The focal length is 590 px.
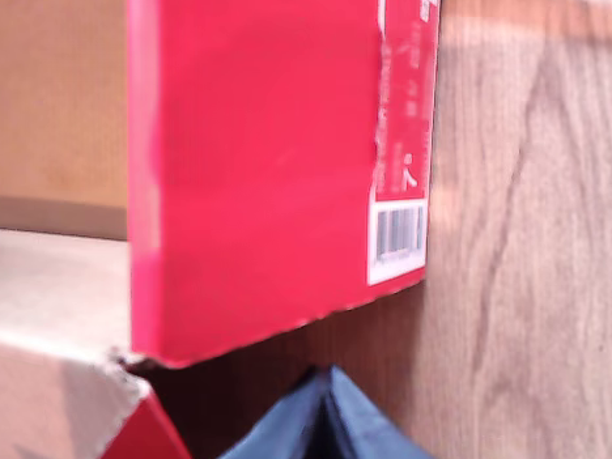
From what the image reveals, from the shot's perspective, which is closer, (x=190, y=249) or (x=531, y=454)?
(x=190, y=249)

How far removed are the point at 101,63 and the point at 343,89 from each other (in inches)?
6.39

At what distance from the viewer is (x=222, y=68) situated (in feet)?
0.295

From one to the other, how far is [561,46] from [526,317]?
73mm

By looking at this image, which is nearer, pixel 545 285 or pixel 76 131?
pixel 545 285

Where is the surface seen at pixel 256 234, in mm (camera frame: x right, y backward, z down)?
(-8, -96, 1)

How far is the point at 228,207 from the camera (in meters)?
0.090

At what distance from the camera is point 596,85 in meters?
0.155

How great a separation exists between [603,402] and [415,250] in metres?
0.063

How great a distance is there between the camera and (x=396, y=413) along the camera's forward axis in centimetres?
18.6

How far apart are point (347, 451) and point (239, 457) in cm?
1.7

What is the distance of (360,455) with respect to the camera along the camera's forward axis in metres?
0.089

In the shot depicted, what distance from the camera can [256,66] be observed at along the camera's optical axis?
9.6 centimetres

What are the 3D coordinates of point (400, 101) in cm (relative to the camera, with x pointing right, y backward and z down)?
(2.3, -14.4, -3.1)

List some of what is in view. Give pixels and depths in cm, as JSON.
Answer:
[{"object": "barcode label", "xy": [396, 232], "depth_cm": 14.9}]

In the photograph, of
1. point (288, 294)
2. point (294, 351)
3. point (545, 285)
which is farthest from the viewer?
point (294, 351)

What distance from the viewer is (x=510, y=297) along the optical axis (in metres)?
0.167

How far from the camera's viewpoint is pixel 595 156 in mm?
155
